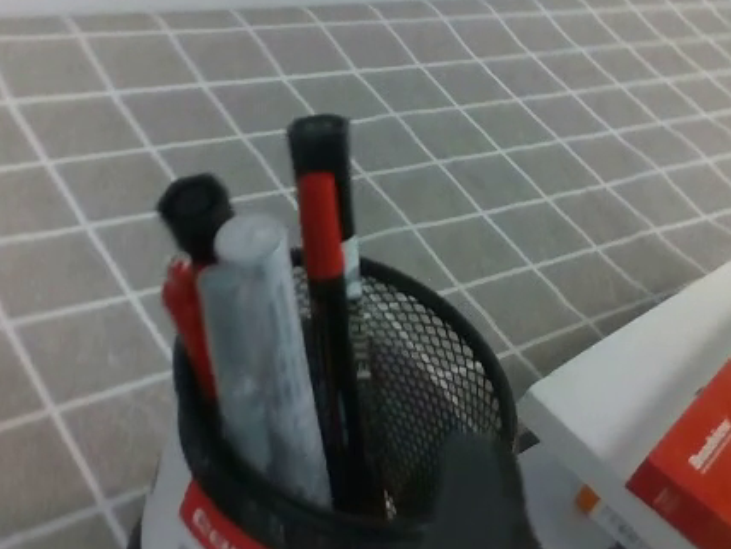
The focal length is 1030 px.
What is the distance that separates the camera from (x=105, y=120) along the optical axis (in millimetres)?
462

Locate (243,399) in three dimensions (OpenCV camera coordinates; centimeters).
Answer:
(-2.7, 2.7, 22.7)

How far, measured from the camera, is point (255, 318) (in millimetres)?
215

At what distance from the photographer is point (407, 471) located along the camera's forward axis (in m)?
0.302

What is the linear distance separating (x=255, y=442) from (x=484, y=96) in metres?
0.393

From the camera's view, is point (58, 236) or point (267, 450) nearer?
point (267, 450)

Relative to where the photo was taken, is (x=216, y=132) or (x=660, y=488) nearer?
(x=660, y=488)

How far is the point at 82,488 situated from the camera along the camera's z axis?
12.93 inches

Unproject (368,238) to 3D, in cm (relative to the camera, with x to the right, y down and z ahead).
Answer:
(0.1, -1.6, 46.4)

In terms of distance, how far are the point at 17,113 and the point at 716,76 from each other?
0.480 meters

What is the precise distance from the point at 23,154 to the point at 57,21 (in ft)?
0.337

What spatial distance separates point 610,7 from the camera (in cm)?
74.1

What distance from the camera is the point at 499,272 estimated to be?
1.570 ft

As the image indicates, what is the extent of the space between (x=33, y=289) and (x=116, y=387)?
0.171 ft

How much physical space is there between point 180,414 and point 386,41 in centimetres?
39.4

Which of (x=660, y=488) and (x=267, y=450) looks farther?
(x=660, y=488)

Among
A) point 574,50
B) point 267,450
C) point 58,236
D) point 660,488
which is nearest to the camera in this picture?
point 267,450

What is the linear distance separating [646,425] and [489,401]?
0.109m

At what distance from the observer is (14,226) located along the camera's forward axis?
0.398 metres

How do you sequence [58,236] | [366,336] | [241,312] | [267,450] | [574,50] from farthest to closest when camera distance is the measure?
[574,50] > [58,236] > [366,336] > [267,450] > [241,312]

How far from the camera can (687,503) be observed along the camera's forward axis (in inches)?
13.32

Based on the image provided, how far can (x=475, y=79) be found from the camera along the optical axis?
1.975 feet

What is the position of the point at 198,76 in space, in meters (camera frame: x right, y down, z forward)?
(-0.082, -0.097, 0.509)
